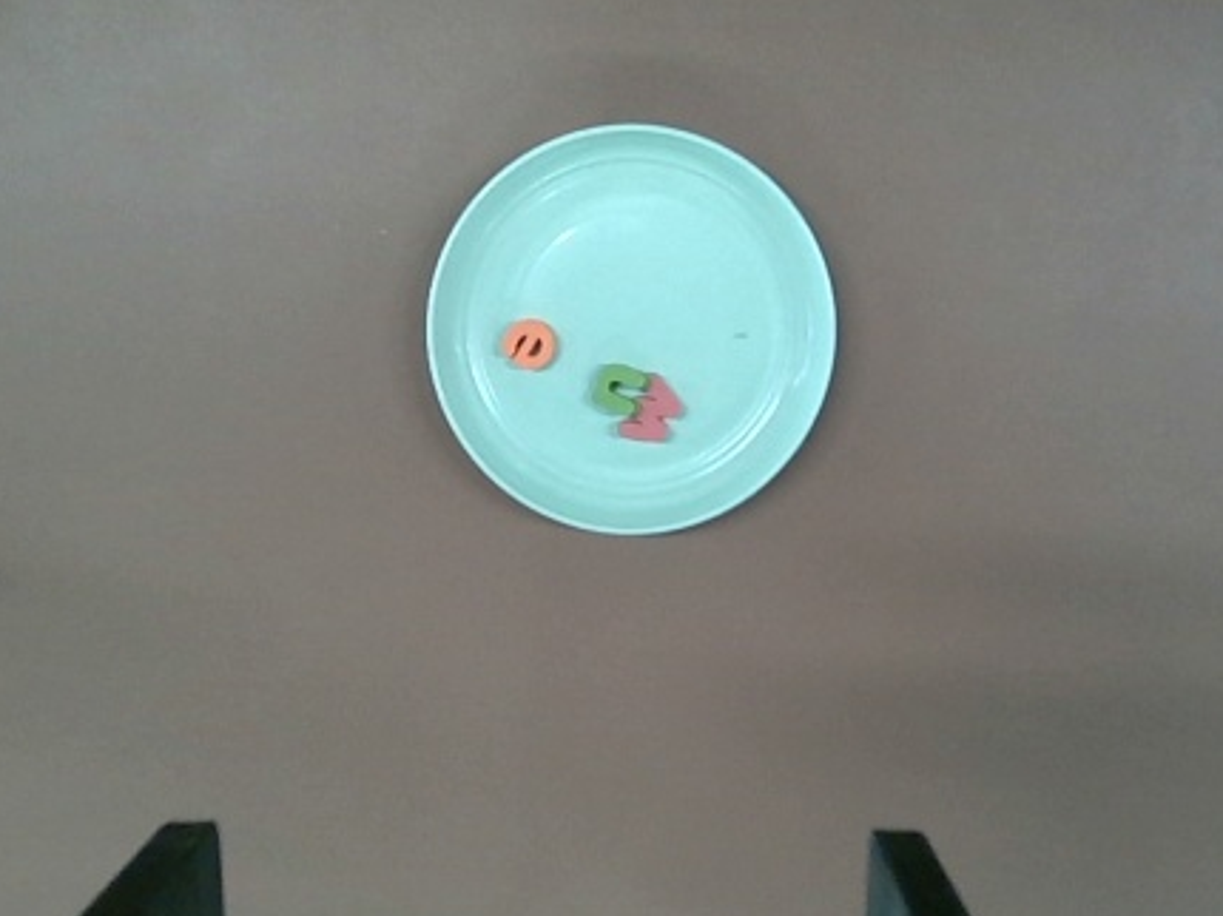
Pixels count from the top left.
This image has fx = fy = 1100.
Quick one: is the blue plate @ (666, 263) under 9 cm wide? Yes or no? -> no
